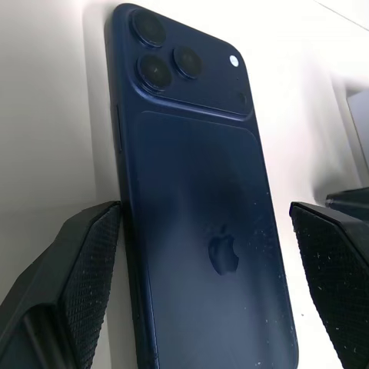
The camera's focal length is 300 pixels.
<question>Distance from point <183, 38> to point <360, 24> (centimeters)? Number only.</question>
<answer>26</answer>
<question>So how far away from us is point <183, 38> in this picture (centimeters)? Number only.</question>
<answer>13</answer>
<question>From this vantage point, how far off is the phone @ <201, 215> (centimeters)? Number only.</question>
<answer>12</answer>
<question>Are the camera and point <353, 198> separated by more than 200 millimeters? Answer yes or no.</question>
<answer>No</answer>
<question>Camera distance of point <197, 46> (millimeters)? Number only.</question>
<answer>138</answer>
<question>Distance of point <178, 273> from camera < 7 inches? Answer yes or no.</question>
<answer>Yes</answer>
